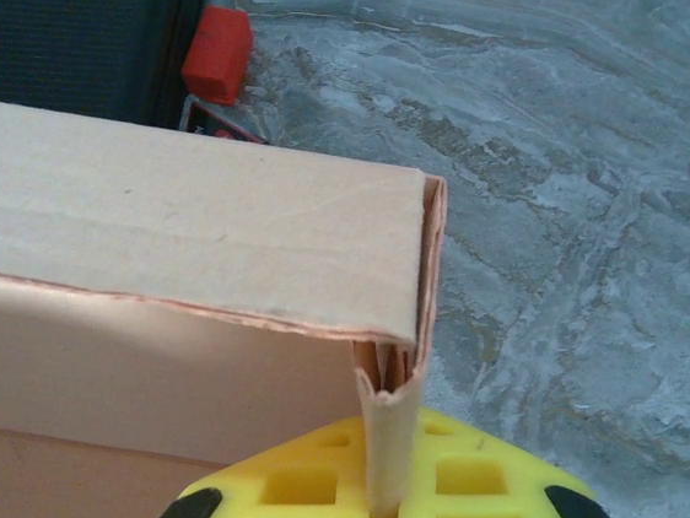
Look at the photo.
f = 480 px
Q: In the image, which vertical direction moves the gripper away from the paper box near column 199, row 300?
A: down
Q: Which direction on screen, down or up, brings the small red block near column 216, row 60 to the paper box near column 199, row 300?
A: down
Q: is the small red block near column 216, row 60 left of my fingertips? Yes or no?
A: yes
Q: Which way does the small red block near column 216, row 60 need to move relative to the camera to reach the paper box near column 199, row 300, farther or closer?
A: closer
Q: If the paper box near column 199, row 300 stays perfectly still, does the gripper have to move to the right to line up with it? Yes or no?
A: no
